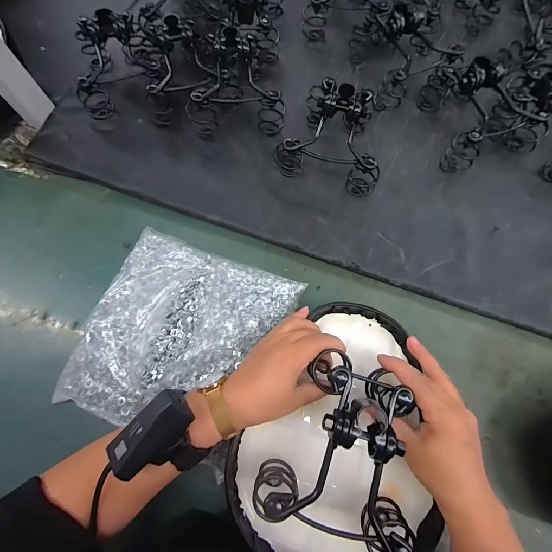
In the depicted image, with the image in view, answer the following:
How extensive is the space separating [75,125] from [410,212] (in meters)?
0.559

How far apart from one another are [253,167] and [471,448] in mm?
450

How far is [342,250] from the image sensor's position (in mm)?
454

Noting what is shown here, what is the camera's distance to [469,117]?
0.526 meters

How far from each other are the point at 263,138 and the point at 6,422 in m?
0.552

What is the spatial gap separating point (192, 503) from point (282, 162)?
0.487 metres

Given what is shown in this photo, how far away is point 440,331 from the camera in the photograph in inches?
17.45

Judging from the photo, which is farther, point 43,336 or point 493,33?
point 493,33

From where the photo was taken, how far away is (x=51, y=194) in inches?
19.19

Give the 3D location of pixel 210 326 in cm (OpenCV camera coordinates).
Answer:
(-8.3, 6.4, 39.5)

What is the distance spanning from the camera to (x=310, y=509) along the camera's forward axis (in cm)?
32.6

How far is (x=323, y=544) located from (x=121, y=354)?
0.311 m

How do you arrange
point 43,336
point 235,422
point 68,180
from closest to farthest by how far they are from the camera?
point 235,422 < point 43,336 < point 68,180

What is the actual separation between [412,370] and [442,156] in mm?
374

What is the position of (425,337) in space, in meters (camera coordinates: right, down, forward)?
(0.212, 0.086, 0.440)

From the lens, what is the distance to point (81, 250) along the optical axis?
0.457 metres

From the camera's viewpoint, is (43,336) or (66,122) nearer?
(43,336)

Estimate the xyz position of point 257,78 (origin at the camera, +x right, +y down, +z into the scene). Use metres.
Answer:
(-0.034, -0.355, 0.557)

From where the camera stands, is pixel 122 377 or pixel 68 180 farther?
pixel 68 180

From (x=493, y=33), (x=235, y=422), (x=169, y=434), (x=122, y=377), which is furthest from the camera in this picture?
(x=493, y=33)

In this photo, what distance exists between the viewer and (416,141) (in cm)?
51.7

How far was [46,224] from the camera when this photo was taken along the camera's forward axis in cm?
47.2

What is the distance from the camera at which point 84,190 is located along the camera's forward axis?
0.497m
